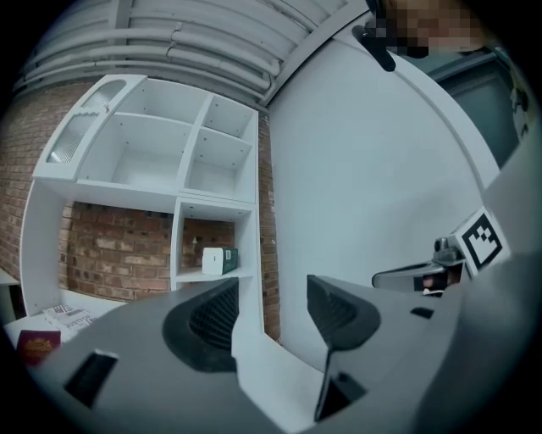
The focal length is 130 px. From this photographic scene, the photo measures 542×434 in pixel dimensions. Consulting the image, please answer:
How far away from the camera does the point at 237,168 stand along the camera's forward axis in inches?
28.94

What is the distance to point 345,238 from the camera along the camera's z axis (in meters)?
0.526

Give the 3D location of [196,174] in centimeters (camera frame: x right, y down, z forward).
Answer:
(-41.5, -23.4, 61.8)

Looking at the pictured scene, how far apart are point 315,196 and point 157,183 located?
2.721 feet

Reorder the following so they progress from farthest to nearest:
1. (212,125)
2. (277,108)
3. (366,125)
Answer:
(277,108) → (212,125) → (366,125)

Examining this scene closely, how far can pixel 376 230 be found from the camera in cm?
42.1

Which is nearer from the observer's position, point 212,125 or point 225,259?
point 225,259

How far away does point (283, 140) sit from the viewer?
0.978 meters

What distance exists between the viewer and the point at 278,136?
1044 mm

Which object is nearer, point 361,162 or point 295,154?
point 361,162

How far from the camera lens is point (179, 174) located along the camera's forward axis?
367 millimetres

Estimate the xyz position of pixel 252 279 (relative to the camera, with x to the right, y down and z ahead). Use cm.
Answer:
(-7.1, 22.9, 43.9)

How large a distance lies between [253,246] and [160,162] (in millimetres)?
650

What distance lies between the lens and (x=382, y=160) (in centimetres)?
40.9

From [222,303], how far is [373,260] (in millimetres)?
565

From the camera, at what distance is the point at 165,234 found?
523mm

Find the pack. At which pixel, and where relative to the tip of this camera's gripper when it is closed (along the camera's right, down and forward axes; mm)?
(219,258), offset (-175, 80, 269)

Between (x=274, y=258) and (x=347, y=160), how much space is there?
2.422 feet
